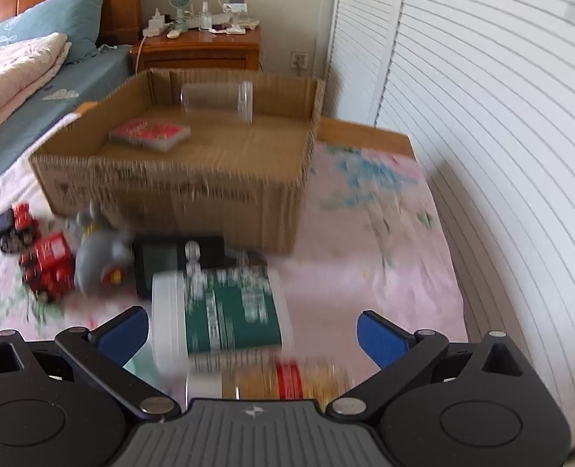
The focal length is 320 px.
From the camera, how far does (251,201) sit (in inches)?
8.96

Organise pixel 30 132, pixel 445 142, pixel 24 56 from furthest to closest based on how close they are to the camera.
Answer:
pixel 24 56 → pixel 30 132 → pixel 445 142

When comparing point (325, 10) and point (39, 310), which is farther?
point (325, 10)

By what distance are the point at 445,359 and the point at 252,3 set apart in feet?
5.066

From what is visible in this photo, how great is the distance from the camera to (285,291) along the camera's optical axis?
249mm

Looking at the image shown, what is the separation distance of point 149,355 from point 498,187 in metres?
0.438

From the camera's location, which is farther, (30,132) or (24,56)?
(24,56)

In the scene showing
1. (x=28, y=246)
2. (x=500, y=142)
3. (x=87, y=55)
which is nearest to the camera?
(x=28, y=246)

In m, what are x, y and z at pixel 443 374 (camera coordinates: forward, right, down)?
(0.081, 0.047, 0.041)

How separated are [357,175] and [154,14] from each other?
1.321m

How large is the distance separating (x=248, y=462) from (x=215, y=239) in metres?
0.194

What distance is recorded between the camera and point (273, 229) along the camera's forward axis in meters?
0.244

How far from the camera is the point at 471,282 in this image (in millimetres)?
423

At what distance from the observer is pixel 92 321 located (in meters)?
0.209

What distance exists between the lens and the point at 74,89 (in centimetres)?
73.3

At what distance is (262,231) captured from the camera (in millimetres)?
247

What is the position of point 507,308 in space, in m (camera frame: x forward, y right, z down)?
(0.340, 0.285, 0.093)

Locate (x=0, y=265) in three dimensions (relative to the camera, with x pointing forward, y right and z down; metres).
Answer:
(0.226, -0.279, 0.031)

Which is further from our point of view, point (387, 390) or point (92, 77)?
point (92, 77)

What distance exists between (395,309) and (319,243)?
8.9 cm

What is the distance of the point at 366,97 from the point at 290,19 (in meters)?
0.680

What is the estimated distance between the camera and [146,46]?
3.098 feet

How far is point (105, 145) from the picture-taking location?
0.337 m
